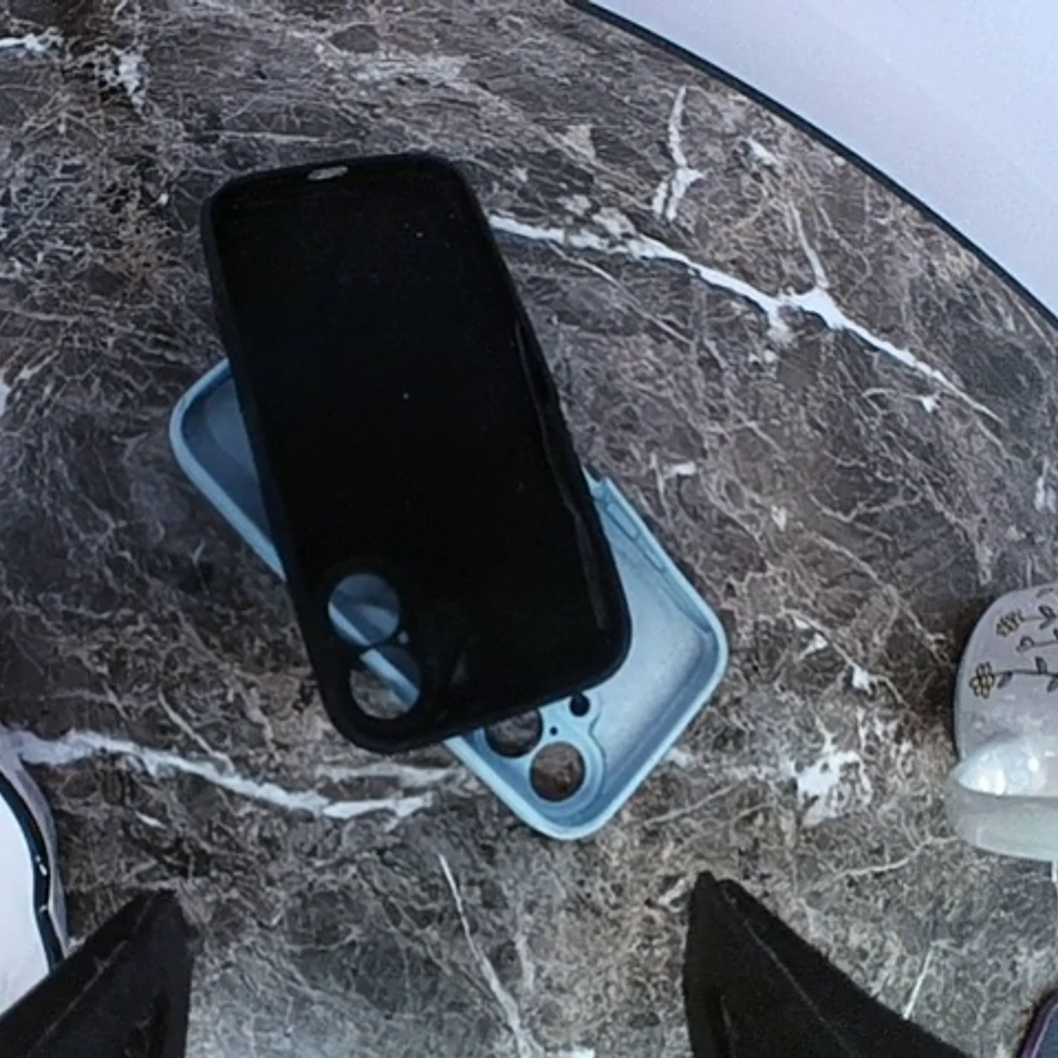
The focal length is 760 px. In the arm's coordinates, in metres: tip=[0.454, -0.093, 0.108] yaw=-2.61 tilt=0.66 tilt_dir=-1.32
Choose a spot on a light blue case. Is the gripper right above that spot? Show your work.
Light blue case: pixel (622, 726)
Where the gripper would land: (360, 823)
Offset right in the image: about 0.070 m
Offset up in the image: about 0.022 m
Image right, in the arm's axes = (cos(yaw), sin(yaw)) = (cos(-2.61), sin(-2.61)) = (-0.862, -0.507)
Image up, in the arm's axes = (-sin(yaw), cos(yaw)) = (0.507, -0.862)
Move = offset right * image right + offset up * image up = 0.070 * (-0.862, -0.507) + 0.022 * (0.507, -0.862) = (-0.049, -0.054) m
Target = tip + move = (0.454, -0.093) + (-0.049, -0.054) = (0.405, -0.147) m
Length of the move = sqrt((-0.049)^2 + (-0.054)^2) = 0.073 m
Lined up (within 0.02 m)? 0.073 >= 0.02, so no
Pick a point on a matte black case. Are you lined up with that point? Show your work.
Matte black case: pixel (514, 616)
Where the gripper would land: (360, 823)
Offset right in the image: about 0.034 m
Offset up in the image: about 0.051 m
Image right, in the arm's axes = (cos(yaw), sin(yaw)) = (cos(-2.61), sin(-2.61)) = (-0.862, -0.507)
Image up, in the arm's axes = (-sin(yaw), cos(yaw)) = (0.507, -0.862)
Move = offset right * image right + offset up * image up = 0.034 * (-0.862, -0.507) + 0.051 * (0.507, -0.862) = (-0.003, -0.061) m
Target = tip + move = (0.454, -0.093) + (-0.003, -0.061) = (0.451, -0.154) m
Length of the move = sqrt((-0.003)^2 + (-0.061)^2) = 0.061 m
Lined up (within 0.02 m)? 0.061 >= 0.02, so no
